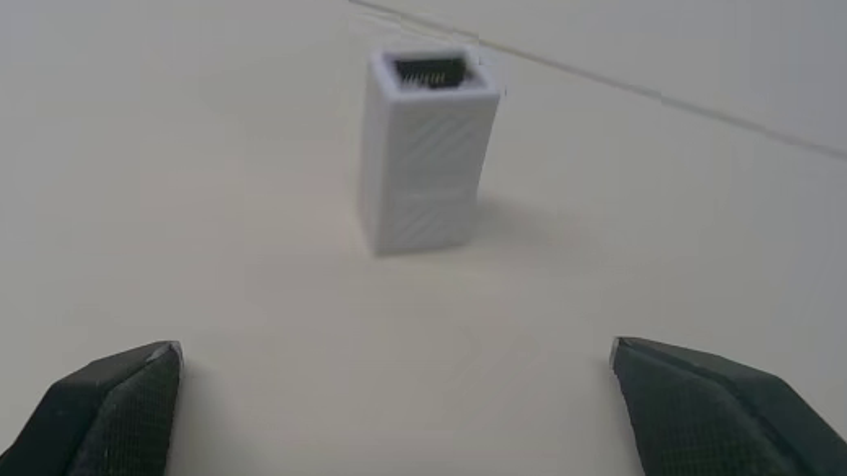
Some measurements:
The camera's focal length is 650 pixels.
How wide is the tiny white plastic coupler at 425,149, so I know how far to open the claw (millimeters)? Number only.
21
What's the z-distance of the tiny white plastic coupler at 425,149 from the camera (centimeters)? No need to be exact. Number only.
10
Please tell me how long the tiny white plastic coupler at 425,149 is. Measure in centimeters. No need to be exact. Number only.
3
